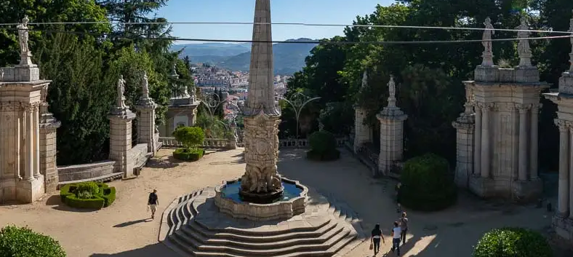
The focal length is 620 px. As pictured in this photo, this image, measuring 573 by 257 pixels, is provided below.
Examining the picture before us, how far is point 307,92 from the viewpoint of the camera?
167 ft

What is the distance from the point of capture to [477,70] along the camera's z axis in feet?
87.6

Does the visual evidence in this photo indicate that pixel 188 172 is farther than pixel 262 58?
Yes

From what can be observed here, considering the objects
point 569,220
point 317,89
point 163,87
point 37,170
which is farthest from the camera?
point 317,89

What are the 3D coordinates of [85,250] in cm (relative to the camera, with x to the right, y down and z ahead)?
(-675, 410, 2064)

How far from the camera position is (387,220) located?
2477 centimetres

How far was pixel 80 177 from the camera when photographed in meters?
28.9

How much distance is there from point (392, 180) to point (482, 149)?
578 centimetres

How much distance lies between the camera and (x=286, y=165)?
35968 mm

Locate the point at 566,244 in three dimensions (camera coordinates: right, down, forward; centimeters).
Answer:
(924, 385, 2103)

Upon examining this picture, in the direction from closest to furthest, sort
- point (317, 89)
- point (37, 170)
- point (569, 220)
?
point (569, 220) < point (37, 170) < point (317, 89)

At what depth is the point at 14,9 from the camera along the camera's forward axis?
30852 mm

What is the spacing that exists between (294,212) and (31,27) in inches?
714

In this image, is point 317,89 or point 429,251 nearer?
point 429,251

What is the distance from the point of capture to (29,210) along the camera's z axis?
80.8 ft

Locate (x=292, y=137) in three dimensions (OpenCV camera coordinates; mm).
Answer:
(477, 697, 49857)

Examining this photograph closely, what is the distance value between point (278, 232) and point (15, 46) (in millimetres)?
17450

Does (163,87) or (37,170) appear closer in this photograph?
(37,170)

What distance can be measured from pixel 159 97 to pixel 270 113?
56.7 ft

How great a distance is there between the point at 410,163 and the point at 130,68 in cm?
1792

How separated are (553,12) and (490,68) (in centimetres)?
1021

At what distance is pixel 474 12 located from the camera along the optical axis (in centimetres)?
3415

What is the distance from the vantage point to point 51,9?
32.3 metres
